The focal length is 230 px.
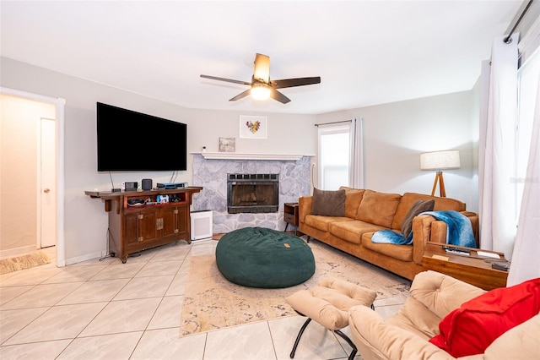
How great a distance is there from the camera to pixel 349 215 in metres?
3.96

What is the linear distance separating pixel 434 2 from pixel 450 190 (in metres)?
3.06

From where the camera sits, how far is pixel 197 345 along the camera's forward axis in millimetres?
1676

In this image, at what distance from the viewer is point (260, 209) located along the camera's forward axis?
5.07 m

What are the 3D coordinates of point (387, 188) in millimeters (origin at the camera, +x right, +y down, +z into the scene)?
(2269, 171, 4441)

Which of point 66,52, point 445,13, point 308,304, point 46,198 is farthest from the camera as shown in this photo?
point 46,198

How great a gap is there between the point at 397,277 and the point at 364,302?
1466mm

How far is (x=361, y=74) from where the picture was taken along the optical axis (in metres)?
3.18

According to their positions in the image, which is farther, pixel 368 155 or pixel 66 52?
pixel 368 155

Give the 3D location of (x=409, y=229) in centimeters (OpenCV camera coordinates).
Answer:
(159, 56, 262)

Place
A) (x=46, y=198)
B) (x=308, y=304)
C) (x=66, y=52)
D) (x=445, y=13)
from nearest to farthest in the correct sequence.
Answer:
(x=308, y=304), (x=445, y=13), (x=66, y=52), (x=46, y=198)

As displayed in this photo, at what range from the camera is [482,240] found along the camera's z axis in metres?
2.25

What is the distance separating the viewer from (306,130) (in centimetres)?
523

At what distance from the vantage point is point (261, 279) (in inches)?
94.6

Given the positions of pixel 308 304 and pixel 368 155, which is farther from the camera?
pixel 368 155

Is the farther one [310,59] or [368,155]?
[368,155]

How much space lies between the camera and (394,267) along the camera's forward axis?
2627 mm

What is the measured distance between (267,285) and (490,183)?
2.35 m

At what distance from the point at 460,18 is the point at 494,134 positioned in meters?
1.08

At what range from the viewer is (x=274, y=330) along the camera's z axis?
1841 mm

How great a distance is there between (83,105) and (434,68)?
480 centimetres

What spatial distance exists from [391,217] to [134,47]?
3.90 m

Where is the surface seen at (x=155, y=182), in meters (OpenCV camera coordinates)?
(-2.11, 0.05, 4.25)
